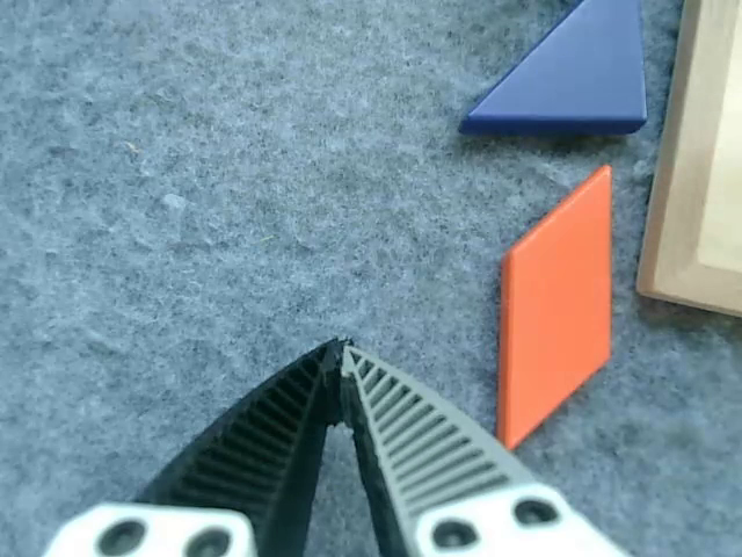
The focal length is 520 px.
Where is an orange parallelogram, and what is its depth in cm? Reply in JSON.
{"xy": [554, 327], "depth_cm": 12.7}
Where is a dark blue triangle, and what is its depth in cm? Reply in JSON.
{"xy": [577, 84], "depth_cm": 13.1}
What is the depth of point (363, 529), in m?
0.131
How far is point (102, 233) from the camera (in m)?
0.136
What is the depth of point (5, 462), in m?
0.131
